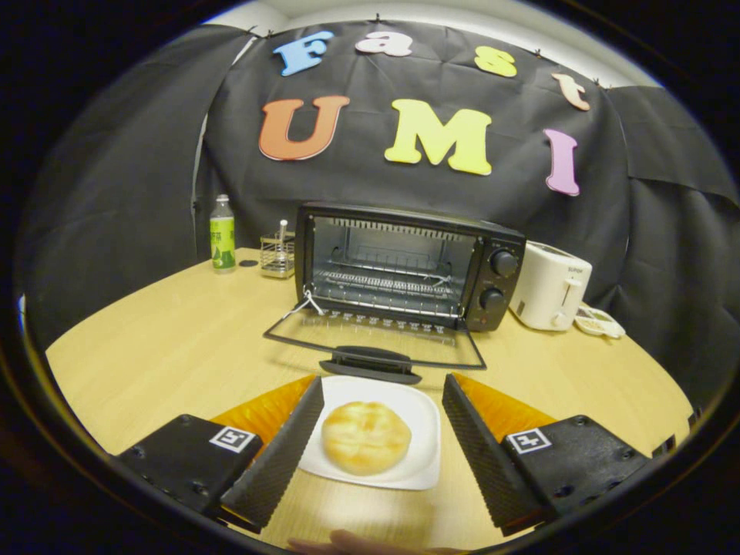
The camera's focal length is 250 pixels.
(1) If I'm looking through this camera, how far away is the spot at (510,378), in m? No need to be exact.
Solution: 0.26 m
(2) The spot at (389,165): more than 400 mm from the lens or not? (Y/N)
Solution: Y
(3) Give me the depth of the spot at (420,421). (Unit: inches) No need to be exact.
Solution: 8 in
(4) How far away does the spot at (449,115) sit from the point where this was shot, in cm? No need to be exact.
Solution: 64 cm
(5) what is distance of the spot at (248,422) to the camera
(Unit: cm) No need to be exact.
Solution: 8 cm
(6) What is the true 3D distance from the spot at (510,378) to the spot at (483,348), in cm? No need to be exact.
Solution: 8 cm
